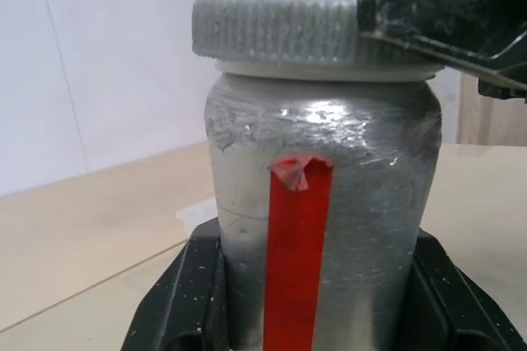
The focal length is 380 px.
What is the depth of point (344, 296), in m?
0.07
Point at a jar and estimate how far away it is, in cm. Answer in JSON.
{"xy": [320, 252], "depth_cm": 6.1}
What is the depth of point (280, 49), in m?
0.06
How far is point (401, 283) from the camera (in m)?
0.07
